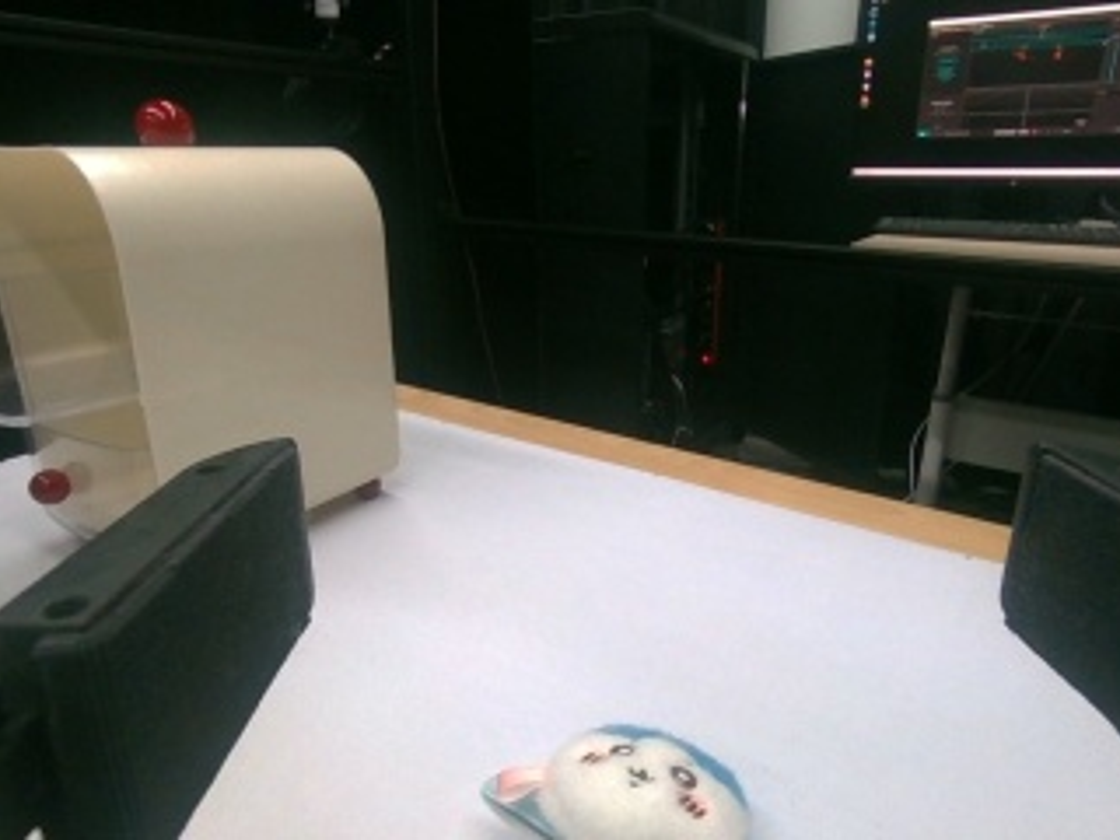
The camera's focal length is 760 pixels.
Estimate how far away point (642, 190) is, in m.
1.683
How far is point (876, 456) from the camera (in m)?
1.972
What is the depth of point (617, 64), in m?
1.630
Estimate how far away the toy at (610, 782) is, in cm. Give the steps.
Actual size ≈ 8.0 cm
Edge pixels: (491, 782), (736, 782)
Size in the image = 736 - 491 = 245 px
Depth = focal length · actual size / size in the image = 760 · 8.0 / 245 = 24.8 cm
